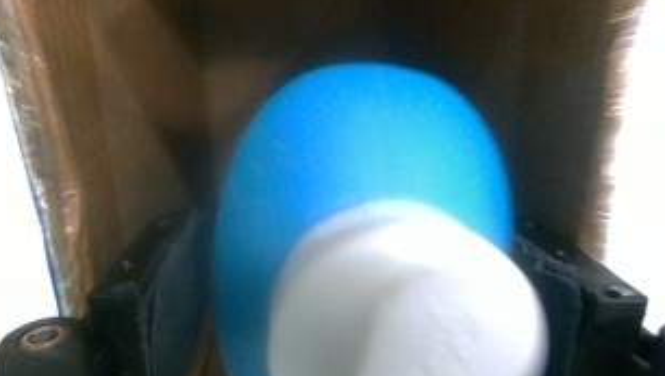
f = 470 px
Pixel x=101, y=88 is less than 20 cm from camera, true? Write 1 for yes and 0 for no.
1
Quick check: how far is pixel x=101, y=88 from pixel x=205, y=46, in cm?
13.7 cm
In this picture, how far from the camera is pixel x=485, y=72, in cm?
12.6 cm
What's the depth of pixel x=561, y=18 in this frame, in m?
0.093 m
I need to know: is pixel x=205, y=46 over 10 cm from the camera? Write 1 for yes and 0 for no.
1
